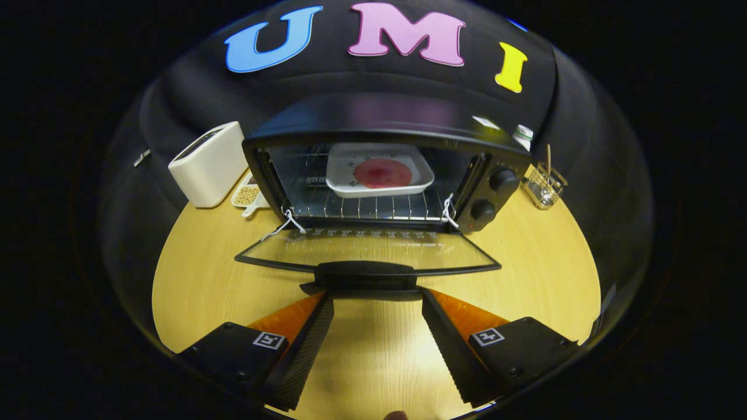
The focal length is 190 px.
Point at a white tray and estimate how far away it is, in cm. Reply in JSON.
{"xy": [350, 175], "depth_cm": 27.4}
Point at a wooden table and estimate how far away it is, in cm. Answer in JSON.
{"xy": [526, 262], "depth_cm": 26.0}
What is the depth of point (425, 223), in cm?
26.7
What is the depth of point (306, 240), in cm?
28.4
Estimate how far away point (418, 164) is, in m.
0.30
